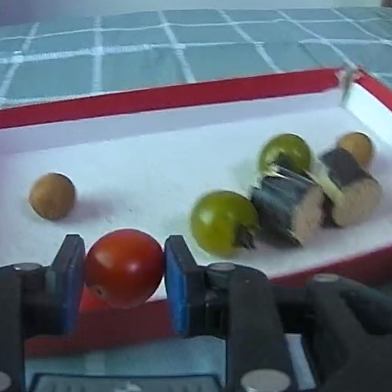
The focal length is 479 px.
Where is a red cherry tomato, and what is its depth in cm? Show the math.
Position in the image: (125, 267)
Opposite edges: (124, 228), (124, 307)
Size in pixels = 307 - 228 = 79 px
Actual size ~ 2.5 cm
Distance = focal length * actual size / size in pixels = 479 * 2.5 / 79 = 15.2 cm
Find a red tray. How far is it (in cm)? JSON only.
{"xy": [140, 102], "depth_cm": 34.6}
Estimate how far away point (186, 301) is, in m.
0.10
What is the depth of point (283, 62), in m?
0.48
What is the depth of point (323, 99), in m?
0.37
